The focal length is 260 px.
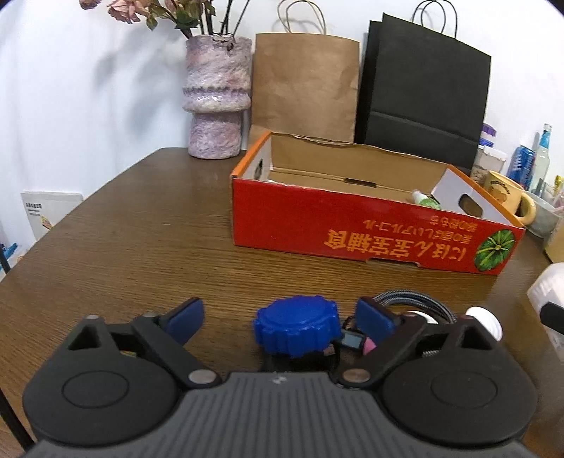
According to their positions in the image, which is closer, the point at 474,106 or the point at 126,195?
the point at 126,195

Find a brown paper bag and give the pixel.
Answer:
[303,88]

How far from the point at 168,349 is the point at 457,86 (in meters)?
0.572

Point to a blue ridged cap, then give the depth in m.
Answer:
[298, 326], 0.139 m

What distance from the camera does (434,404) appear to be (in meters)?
0.043

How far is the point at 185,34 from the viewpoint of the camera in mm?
354

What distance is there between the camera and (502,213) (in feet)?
0.819

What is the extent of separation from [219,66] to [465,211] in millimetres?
466

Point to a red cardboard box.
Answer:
[352, 225]

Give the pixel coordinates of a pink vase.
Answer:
(216,98)

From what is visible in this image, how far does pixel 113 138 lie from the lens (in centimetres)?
57.2

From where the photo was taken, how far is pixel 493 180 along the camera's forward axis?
40.3 cm

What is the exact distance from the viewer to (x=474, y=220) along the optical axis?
20.8 centimetres

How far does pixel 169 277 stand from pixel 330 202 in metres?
0.152

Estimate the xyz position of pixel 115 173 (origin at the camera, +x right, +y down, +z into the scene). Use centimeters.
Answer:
(-47.1, -17.5, 62.8)

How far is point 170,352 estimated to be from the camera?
69 mm

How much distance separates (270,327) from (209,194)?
0.253 meters

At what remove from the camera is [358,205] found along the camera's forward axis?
0.707ft

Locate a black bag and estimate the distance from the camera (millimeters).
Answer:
(423,95), 385 millimeters

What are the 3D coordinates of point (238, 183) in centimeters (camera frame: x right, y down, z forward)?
(-3.6, -4.4, 21.6)

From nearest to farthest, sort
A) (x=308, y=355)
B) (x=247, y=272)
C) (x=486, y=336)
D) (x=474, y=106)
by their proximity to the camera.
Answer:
(x=486, y=336), (x=308, y=355), (x=247, y=272), (x=474, y=106)

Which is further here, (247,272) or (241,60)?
(241,60)

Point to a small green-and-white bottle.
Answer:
(424, 199)
